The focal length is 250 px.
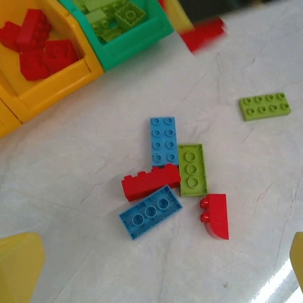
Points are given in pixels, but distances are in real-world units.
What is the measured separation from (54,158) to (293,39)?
1.301ft

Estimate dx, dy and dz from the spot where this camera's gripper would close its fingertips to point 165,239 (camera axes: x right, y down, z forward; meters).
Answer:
(0.010, 0.064, 0.186)

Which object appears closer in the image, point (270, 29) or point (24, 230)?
point (24, 230)

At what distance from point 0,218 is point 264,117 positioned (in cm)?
35.0

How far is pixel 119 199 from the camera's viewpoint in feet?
0.974

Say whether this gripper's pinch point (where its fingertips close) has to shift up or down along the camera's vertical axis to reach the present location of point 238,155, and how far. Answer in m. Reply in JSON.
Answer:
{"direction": "up", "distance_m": 0.030}

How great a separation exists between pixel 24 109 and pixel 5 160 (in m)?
0.072

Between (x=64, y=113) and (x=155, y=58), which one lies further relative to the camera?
(x=155, y=58)

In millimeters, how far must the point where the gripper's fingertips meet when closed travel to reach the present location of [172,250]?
197

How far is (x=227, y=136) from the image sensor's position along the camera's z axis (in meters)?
0.321

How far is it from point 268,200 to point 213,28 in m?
0.214

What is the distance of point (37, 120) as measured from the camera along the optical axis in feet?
1.109

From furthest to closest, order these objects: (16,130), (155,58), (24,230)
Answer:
1. (155,58)
2. (16,130)
3. (24,230)

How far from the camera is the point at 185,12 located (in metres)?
0.154

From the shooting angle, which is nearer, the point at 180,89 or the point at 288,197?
the point at 288,197

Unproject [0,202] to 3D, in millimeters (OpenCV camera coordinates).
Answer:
(-178, 60, 300)

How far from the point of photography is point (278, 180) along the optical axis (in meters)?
0.298

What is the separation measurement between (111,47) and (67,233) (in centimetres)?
23.3

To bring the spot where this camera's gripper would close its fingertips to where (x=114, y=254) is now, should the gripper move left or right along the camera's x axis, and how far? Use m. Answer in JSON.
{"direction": "left", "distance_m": 0.047}

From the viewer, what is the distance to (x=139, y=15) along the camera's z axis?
35.7 cm

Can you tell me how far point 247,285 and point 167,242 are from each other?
0.317 feet

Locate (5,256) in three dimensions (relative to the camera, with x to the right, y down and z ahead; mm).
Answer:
(-43, 31, 75)

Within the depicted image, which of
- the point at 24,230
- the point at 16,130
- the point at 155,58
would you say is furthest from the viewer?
the point at 155,58

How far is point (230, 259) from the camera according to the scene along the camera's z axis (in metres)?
0.269

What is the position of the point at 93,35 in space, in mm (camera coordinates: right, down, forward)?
(-70, -142, 306)

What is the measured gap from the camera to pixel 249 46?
0.373 meters

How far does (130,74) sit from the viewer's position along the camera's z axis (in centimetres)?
36.0
